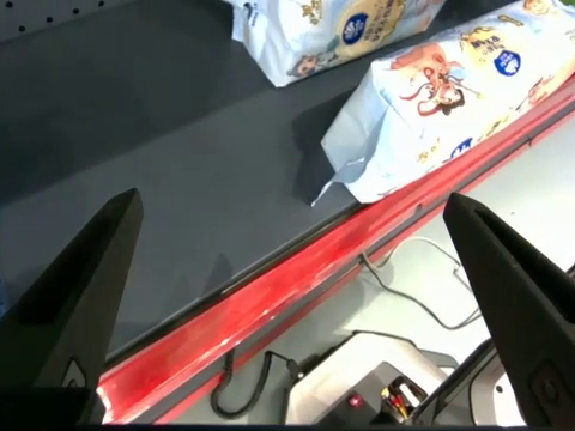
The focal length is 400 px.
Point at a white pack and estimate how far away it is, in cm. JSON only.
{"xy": [441, 93], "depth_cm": 27.0}
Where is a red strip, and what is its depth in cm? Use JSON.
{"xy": [143, 381], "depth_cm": 28.0}
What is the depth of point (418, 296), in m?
1.361
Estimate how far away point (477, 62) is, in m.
0.288
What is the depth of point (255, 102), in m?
0.373
